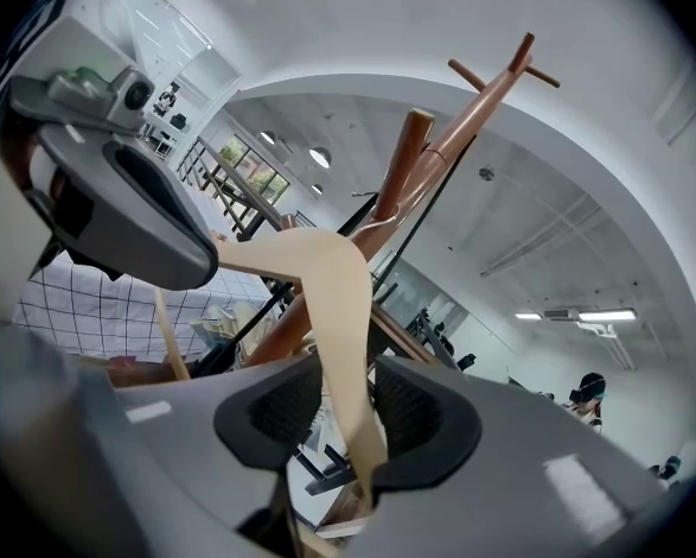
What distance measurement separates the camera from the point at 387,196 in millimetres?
141

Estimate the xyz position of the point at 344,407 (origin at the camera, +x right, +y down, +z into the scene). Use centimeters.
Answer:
(-0.2, 7.0, 8.6)

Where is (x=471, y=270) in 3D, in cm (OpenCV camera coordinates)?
(289.7, -18.3, 372.4)

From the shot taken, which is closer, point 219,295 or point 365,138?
point 219,295

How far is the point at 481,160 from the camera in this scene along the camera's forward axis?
164.4 centimetres

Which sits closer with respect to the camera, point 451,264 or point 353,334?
point 353,334

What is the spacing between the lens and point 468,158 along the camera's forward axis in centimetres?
175.7

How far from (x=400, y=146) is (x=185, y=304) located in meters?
0.535

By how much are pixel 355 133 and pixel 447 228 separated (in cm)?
263.4

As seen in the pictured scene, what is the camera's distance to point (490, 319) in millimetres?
3397

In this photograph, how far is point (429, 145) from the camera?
0.516 ft

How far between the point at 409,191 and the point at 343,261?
105 mm

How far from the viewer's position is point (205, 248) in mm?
66

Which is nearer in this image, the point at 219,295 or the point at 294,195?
the point at 219,295

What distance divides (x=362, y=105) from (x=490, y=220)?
8.773 ft

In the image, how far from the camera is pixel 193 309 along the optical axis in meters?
0.384

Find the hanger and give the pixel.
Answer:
[336, 327]

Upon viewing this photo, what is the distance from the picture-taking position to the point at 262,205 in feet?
2.602
